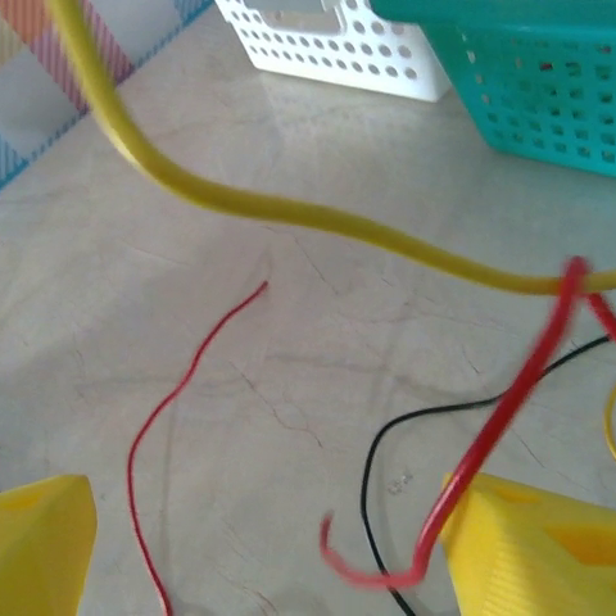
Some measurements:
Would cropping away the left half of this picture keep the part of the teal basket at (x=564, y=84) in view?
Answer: Yes.
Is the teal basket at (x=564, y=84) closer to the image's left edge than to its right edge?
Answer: No.
